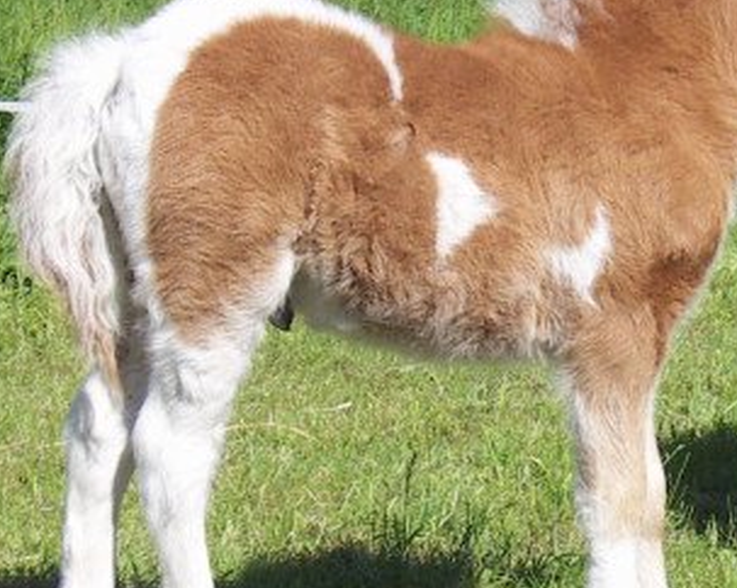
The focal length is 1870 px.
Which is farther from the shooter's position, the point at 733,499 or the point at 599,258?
the point at 733,499

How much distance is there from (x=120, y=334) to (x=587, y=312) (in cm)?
88

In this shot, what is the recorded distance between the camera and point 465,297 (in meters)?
3.37

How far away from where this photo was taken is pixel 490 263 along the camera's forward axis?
337cm

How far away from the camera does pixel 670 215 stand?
3.47m

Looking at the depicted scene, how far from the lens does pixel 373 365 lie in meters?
6.53

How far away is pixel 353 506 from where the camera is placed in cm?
499

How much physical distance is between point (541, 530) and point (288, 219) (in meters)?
1.74

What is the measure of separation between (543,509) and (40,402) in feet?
6.29

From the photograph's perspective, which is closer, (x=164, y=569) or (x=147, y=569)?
(x=164, y=569)

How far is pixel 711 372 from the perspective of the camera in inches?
251

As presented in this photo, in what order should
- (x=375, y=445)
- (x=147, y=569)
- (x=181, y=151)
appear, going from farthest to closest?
(x=375, y=445), (x=147, y=569), (x=181, y=151)

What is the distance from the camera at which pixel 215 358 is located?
10.9 ft

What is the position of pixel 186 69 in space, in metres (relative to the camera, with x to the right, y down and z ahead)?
(-0.32, -0.40, 3.35)

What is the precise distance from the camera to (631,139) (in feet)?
11.5

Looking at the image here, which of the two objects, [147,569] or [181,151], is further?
[147,569]

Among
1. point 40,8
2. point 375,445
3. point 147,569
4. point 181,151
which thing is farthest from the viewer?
point 40,8

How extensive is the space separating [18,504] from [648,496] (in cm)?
215

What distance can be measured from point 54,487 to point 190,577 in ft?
6.49

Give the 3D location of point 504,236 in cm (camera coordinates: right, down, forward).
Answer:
(25, -10, 337)

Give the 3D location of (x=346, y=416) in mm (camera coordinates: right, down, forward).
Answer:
(-68, 388, 5924)

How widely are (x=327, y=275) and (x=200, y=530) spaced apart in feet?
1.67

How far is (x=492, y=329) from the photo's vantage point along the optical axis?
3420 mm
